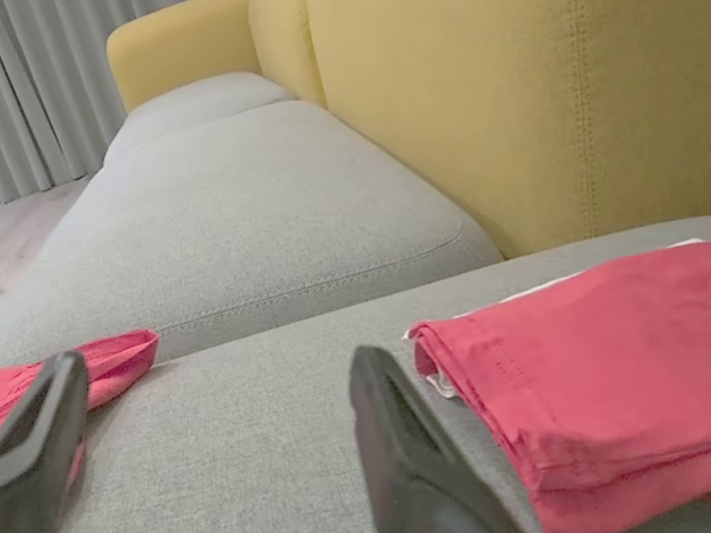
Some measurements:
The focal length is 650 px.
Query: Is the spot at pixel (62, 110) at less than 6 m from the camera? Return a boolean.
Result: true
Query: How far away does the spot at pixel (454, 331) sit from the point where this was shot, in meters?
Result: 0.29 m
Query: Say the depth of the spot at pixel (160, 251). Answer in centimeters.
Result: 69 cm
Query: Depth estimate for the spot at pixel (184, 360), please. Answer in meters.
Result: 0.42 m
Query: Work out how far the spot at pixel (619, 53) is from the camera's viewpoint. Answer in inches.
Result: 22 in
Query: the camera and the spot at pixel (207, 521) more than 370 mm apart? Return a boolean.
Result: false
